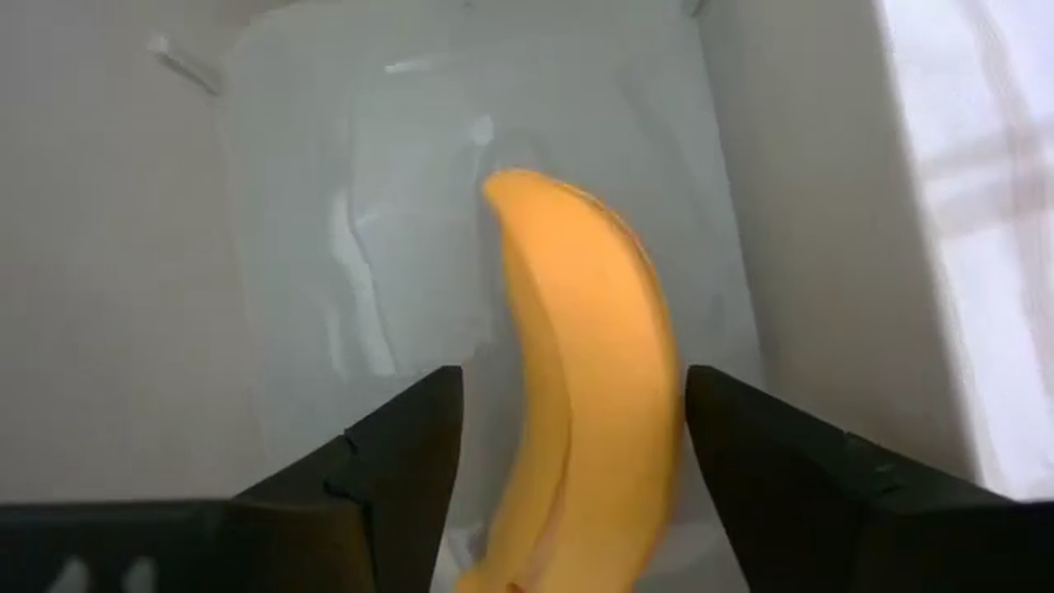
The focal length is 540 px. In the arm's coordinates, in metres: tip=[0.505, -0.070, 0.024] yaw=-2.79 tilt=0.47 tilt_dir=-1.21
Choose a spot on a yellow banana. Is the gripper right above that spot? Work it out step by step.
Yellow banana: at (585, 331)
Spot straight below the gripper: (580, 395)
Gap right in the picture ≈ 0.000 m
Gap up in the picture ≈ 0.013 m
Picture right, in the arm's axes = (cos(yaw), sin(yaw)) = (cos(-2.79), sin(-2.79)) = (-0.939, -0.344)
Picture up, in the arm's axes = (-sin(yaw), cos(yaw)) = (0.344, -0.939)
Move = gap right × picture right + gap up × picture up = 0.000 × (-0.939, -0.344) + 0.013 × (0.344, -0.939) = (0.004, -0.012) m
Target = tip + move = (0.505, -0.070) + (0.004, -0.012) = (0.509, -0.082) m
Distance to move = √(0.004² + (-0.012)²) = 0.013 m
Lined up (within 0.02 m)? 0.013 < 0.02, so yes
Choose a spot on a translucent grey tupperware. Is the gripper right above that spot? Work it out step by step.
Translucent grey tupperware: at (331, 198)
Spot straight below the gripper: (580, 395)
Gap right in the picture ≈ -0.057 m
Gap up in the picture ≈ 0.045 m
Picture right, in the arm's axes = (cos(yaw), sin(yaw)) = (cos(-2.79), sin(-2.79)) = (-0.939, -0.344)
Picture up, in the arm's axes = (-sin(yaw), cos(yaw)) = (0.344, -0.939)
Move = gap right × picture right + gap up × picture up = -0.057 × (-0.939, -0.344) + 0.045 × (0.344, -0.939) = (0.069, -0.023) m
Target = tip + move = (0.505, -0.070) + (0.069, -0.023) = (0.574, -0.093) m
Distance to move = √(0.069² + (-0.023)²) = 0.073 m
Lined up (within 0.02 m)? 0.073 ≥ 0.02, so no
